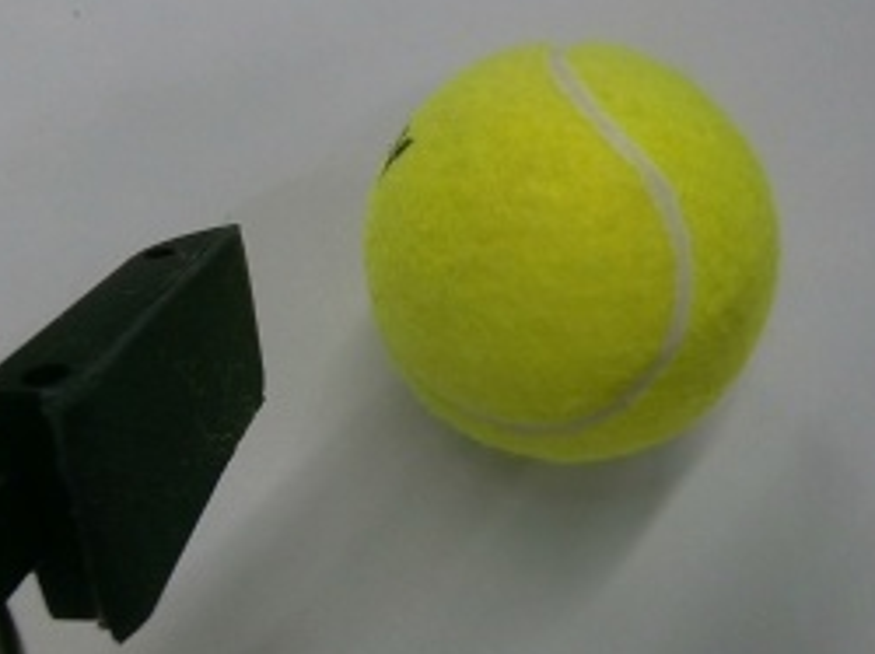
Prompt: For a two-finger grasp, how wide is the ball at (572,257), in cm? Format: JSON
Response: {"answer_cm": 6.0}

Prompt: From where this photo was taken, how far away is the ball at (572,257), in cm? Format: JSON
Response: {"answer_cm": 9.4}

